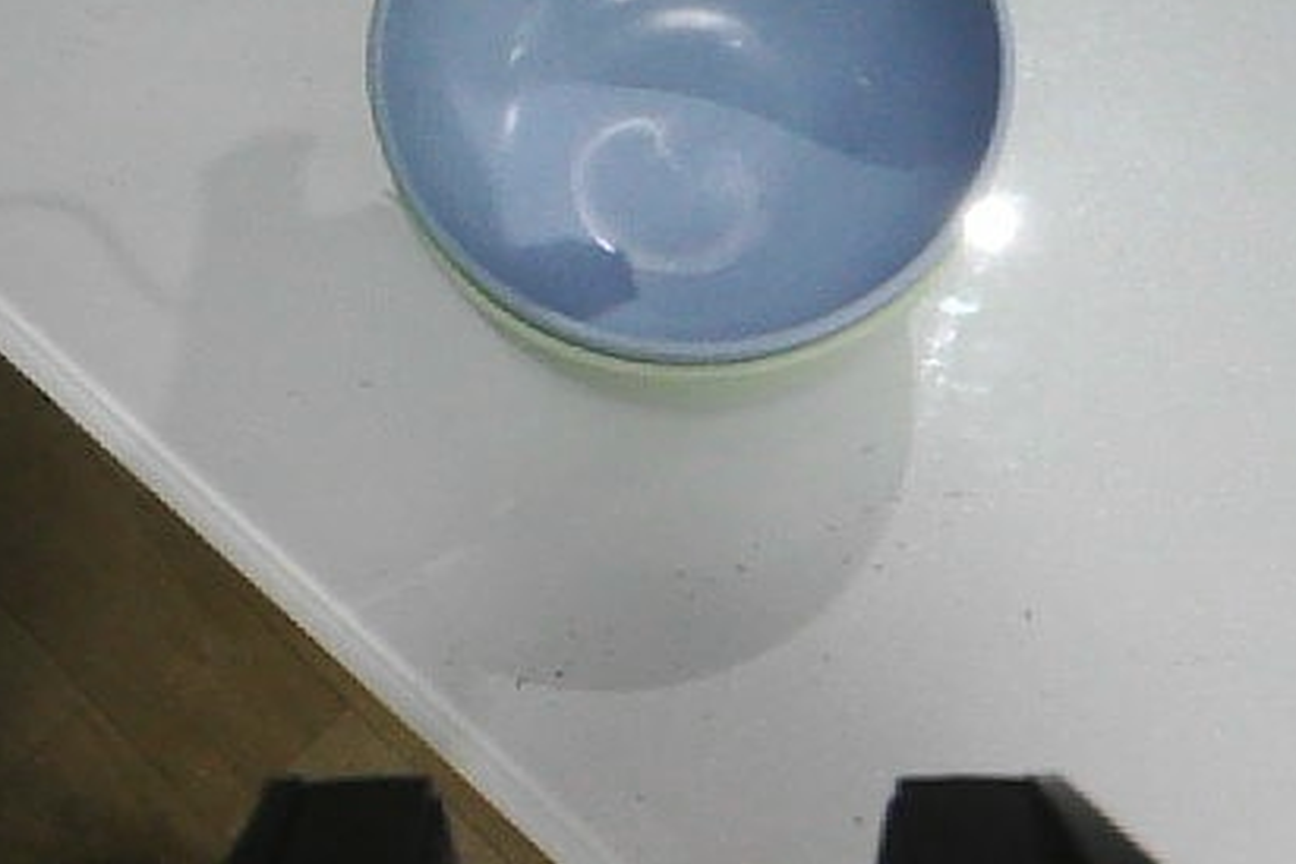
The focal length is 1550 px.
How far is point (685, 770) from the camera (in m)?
0.343
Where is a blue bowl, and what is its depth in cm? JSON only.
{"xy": [685, 70], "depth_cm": 38.4}
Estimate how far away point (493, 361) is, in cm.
38.4
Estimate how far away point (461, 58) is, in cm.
35.5
